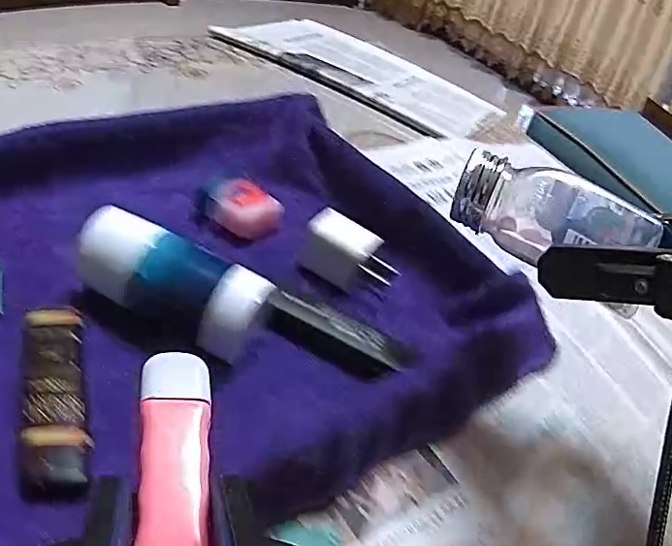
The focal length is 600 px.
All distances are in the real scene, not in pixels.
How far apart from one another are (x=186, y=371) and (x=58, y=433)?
74 mm

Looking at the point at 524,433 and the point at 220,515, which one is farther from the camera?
the point at 524,433

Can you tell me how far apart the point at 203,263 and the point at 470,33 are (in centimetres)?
267.4

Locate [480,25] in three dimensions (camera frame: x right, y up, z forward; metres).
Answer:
(0.709, 1.109, 2.504)

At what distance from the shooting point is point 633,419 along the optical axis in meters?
0.31

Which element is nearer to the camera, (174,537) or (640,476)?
(174,537)

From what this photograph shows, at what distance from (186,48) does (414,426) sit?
1.423 feet

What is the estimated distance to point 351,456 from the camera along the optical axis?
0.643 feet

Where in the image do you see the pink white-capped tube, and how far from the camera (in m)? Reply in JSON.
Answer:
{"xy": [167, 543], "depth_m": 0.102}

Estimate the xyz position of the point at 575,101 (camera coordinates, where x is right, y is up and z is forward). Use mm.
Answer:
(1030, 714, 2284)

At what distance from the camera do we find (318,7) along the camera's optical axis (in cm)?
261.3

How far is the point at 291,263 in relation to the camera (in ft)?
0.97

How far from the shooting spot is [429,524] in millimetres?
211

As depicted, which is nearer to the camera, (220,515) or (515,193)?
(220,515)

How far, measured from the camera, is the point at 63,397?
0.597ft

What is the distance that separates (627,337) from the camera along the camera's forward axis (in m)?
0.37

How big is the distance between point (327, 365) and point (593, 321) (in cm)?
21.1

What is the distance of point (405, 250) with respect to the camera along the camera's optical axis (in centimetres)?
32.5
